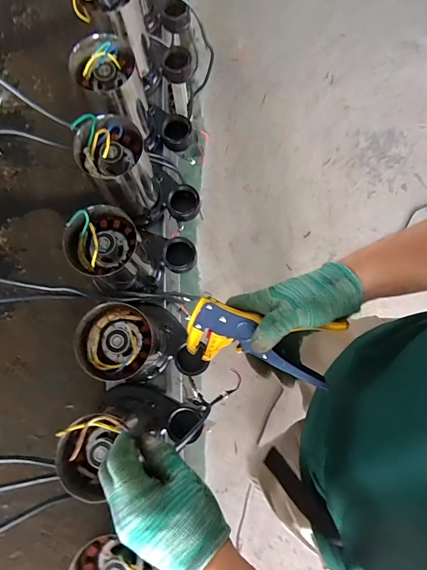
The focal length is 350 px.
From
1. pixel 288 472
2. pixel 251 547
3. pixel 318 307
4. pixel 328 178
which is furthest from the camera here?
pixel 328 178

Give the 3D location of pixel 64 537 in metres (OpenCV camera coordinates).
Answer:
(-0.228, 0.385, 0.541)

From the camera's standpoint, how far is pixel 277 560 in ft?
3.988

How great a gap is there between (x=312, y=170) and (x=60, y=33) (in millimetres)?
1067

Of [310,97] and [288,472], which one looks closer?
[288,472]

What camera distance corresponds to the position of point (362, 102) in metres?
1.521

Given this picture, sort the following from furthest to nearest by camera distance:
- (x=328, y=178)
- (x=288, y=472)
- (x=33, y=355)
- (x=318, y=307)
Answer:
(x=328, y=178) → (x=33, y=355) → (x=288, y=472) → (x=318, y=307)

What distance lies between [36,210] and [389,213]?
133.6 centimetres

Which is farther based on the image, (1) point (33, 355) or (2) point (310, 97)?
(2) point (310, 97)

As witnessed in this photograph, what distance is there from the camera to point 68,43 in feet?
2.225

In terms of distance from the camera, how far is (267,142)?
1462 mm

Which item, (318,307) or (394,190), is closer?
(318,307)

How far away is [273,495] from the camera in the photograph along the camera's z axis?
64.5cm

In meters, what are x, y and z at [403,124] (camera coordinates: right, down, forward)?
(0.811, -0.685, 1.511)

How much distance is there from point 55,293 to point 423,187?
1.538 metres

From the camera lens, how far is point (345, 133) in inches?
60.56

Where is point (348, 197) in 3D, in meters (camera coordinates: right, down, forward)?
(0.553, -0.356, 1.451)

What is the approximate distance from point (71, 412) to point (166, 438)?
16.4 centimetres

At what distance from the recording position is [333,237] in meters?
1.435

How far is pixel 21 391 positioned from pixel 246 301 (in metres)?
0.419

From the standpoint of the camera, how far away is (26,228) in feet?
2.054

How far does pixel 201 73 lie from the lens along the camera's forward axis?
1436mm

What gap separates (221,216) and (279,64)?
0.697 m
